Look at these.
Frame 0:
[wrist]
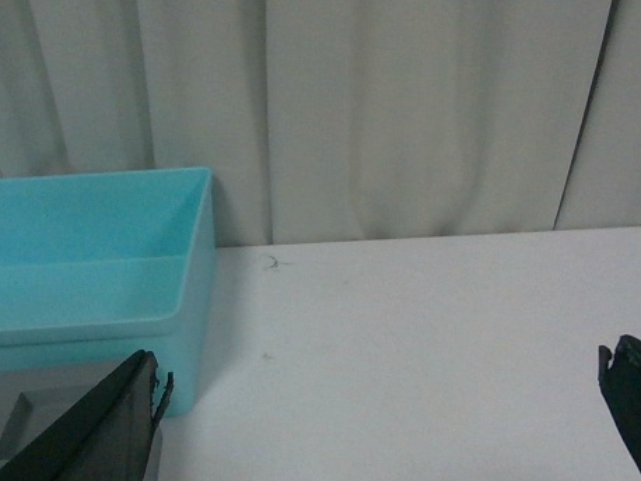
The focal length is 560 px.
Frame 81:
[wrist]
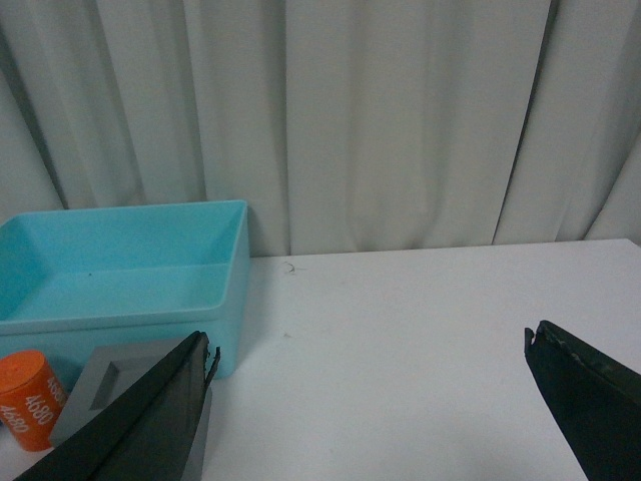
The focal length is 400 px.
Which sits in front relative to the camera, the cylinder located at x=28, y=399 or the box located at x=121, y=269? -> the cylinder
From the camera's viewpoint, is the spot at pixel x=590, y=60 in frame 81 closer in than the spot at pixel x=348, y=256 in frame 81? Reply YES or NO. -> YES
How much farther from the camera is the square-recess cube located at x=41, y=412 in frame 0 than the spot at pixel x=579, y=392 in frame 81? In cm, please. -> 25.9 centimetres
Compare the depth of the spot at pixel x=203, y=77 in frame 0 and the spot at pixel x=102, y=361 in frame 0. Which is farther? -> the spot at pixel x=203, y=77 in frame 0
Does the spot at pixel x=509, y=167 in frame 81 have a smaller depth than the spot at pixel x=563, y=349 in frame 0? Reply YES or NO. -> NO
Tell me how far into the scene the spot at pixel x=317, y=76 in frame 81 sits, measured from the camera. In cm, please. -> 47.2 centimetres
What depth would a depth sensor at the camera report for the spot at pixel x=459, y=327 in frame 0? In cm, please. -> 51.2 centimetres
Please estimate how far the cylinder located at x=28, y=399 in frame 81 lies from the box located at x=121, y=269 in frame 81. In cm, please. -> 28.7 centimetres
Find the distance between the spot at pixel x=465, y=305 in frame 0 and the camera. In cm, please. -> 53.8 centimetres
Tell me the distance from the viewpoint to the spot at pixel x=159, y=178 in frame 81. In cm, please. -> 54.3 centimetres
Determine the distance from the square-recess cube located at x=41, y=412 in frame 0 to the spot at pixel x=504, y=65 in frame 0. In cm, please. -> 48.0 centimetres
